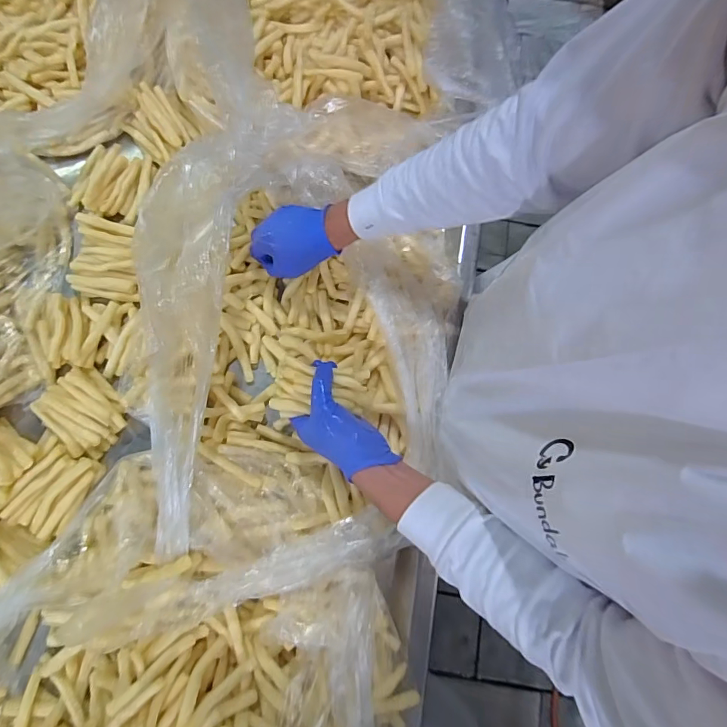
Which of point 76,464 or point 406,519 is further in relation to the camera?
point 76,464

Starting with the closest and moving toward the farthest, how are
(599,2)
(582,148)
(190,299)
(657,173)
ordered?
(657,173)
(582,148)
(190,299)
(599,2)

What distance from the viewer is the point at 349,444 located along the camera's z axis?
1.619 feet

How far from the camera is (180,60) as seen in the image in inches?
25.24

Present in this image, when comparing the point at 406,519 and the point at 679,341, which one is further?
the point at 406,519

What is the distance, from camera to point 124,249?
63.0 cm

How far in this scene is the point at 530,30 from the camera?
1871 millimetres

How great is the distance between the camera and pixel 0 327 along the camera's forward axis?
0.593 meters

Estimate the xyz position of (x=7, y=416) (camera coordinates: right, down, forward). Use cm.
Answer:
(-49.3, 7.4, 59.9)

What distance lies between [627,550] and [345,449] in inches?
11.30

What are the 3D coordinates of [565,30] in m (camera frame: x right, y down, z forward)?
(0.823, -1.373, 1.884)

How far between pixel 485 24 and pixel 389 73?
0.474ft

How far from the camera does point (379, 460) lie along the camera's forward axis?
1.613 ft

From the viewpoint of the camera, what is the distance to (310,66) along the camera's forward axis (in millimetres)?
656

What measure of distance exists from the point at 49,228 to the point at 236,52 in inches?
14.49

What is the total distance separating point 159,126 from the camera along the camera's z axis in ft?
2.146

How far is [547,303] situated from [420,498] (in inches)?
8.93

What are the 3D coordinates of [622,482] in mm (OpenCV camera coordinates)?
(138, 63, 262)

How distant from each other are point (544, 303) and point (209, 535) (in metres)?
0.452

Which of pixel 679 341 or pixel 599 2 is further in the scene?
pixel 599 2

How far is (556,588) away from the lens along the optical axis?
0.391 metres

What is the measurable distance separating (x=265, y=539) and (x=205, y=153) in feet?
1.588

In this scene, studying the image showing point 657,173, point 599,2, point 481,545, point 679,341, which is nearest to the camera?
point 679,341
